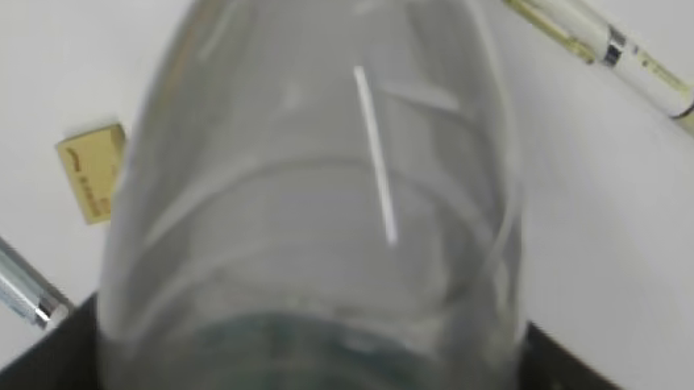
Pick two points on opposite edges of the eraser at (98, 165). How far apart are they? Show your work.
Physical span ≈ 2.8 cm
Opposite edges: (87, 130), (111, 203)
Span in pixels = √((111 - 87)² + (203 - 130)²) = 77 px
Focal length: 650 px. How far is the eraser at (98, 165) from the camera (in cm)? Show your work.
Distance from the camera = focal length × physical span / span in pixels = 650 × 2.8 / 77 = 23.6 cm
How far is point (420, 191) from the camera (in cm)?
25.6
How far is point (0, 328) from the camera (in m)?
0.263
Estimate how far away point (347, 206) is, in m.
0.254
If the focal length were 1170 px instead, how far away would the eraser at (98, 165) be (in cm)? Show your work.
Distance from the camera = focal length × physical span / span in pixels = 1170 × 2.8 / 77 = 42.5 cm
